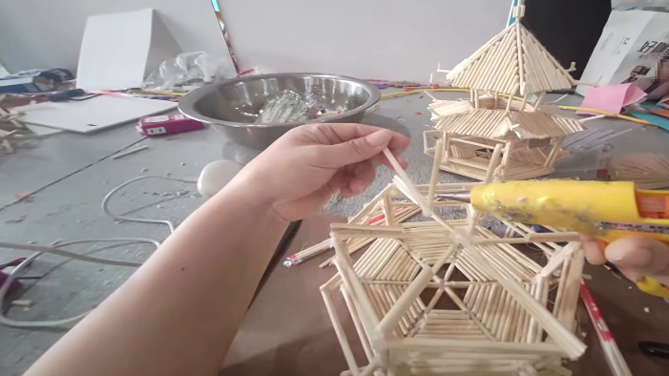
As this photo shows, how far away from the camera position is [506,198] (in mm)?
134

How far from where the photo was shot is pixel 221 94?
56.1cm

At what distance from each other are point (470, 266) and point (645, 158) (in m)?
0.418

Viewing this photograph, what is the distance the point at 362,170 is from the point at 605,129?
0.636 m

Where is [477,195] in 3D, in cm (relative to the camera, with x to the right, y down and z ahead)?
(7.4, 0.6, 14.6)

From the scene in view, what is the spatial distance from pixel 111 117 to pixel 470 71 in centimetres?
74.2

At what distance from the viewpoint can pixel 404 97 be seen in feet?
2.564

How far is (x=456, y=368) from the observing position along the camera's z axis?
209 mm

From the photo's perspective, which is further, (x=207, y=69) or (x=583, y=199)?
(x=207, y=69)

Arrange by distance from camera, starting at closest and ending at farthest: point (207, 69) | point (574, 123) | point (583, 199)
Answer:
point (583, 199)
point (574, 123)
point (207, 69)

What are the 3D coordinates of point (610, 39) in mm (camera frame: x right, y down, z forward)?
(661, -475, 560)

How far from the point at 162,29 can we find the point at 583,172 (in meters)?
1.148

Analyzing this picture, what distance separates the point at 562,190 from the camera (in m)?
0.116

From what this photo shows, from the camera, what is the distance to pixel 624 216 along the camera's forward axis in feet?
0.332

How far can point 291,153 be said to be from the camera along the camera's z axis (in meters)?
0.187

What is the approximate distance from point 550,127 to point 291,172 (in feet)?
1.146

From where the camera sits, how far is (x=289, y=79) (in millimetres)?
608

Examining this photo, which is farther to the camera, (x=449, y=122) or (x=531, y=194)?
(x=449, y=122)

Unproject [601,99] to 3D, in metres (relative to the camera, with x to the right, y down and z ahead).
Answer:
(0.615, -0.269, 0.562)

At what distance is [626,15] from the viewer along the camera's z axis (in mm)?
513

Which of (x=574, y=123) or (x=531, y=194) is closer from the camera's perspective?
(x=531, y=194)

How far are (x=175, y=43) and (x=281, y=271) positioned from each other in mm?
980

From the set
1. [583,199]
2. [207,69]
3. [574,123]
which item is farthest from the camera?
[207,69]
